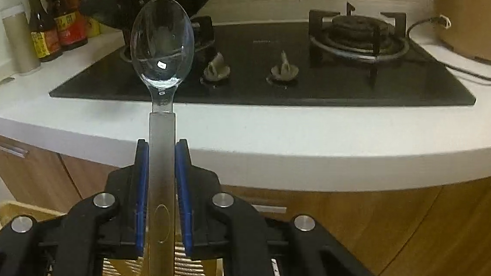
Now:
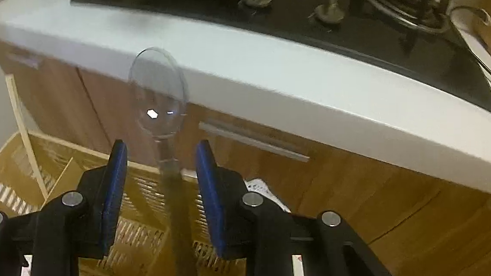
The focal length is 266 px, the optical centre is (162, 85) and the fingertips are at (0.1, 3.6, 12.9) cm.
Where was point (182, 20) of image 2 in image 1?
[149, 103]
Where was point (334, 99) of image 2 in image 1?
[302, 147]
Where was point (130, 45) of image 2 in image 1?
[105, 130]
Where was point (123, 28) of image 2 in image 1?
[98, 115]
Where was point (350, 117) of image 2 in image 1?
[321, 159]
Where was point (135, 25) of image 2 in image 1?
[108, 112]
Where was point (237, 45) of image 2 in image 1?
[199, 119]
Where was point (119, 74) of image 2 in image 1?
[97, 159]
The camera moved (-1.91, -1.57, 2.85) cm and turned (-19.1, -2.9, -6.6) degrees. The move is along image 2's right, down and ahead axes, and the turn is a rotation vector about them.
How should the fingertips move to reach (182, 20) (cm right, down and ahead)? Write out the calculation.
Match in image 1: (149, 103)
Lens distortion: small
Corrected for the turn = (149, 103) rotated by (19.1, 2.9, 6.6) degrees = (166, 12)
Parallax in x = 166 - 182 = -16 px
Pixels from centre = 166 - 162 = 4 px
Depth = (focal length * move right - pixels from centre * move ahead) / parallax = (266 * (-1.91) - 4 * 2.85) / (-16) = (-508.06 - 11.4) / (-16) = -519.46 / (-16) = 32.5 cm
Right of the camera ~ 2.5 cm
Down from the camera ~ -8.1 cm
Offset = (right, down, depth) - fingertips = (2.5, -8.1, 32.5) - (0.1, 3.6, 12.9) = (2.4, -11.7, 19.6) cm
Between the fingers? no
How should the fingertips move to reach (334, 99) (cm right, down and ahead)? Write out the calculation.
Match in image 1: (302, 147)
Lens distortion: too large to triangulate
Depth by eye ~ 20.5 cm
Right of the camera ~ 15.6 cm
Down from the camera ~ 1.3 cm
Offset = (right, down, depth) - fingertips = (15.6, 1.3, 20.5) - (0.1, 3.6, 12.9) = (15.5, -2.3, 7.6) cm
Between the fingers? no
